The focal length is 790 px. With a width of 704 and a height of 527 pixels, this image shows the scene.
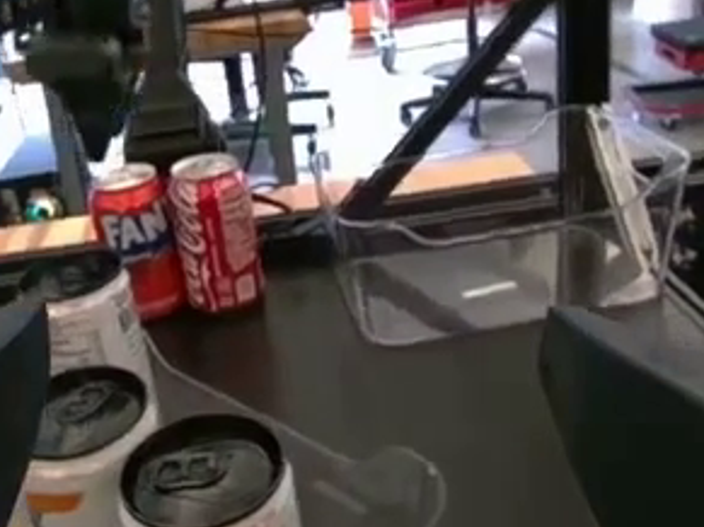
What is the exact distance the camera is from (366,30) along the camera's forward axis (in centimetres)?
466.8

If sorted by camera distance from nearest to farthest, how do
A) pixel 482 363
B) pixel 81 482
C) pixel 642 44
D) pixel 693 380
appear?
pixel 693 380, pixel 81 482, pixel 482 363, pixel 642 44

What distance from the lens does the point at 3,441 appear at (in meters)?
0.086

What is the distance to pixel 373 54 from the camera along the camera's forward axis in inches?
179.66

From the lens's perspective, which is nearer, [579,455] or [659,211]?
[579,455]

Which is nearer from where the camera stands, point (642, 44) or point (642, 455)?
point (642, 455)

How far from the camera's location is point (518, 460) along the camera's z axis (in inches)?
18.94

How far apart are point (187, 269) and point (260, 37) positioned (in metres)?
1.712

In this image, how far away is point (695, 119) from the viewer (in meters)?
3.395

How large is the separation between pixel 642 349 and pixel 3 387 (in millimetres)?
72

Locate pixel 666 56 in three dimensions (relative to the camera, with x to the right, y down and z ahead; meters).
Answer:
(1.300, -0.875, 3.468)

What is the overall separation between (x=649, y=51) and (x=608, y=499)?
4179 millimetres

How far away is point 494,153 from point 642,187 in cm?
18.8

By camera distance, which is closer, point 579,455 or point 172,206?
point 579,455

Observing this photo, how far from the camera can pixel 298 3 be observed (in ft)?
7.345

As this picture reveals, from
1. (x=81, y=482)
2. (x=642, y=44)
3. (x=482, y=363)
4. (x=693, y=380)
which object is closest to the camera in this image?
(x=693, y=380)

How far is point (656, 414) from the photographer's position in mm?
89

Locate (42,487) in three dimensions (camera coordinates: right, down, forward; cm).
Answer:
(-10.9, 7.9, 26.8)

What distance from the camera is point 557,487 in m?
0.460

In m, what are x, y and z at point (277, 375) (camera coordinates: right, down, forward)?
(-0.056, 0.080, 0.571)

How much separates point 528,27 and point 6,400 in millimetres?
673

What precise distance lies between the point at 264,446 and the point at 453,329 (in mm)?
359

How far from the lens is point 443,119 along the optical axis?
0.725 meters
